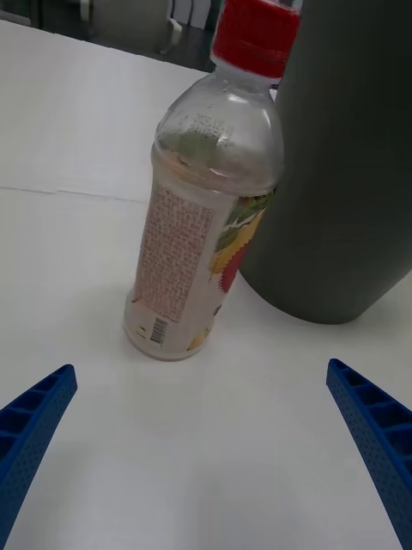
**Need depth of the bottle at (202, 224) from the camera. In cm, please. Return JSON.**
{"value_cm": 16.4}

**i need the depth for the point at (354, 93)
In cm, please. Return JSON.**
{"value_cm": 19.3}

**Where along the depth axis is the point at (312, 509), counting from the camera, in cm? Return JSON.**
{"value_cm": 19.9}

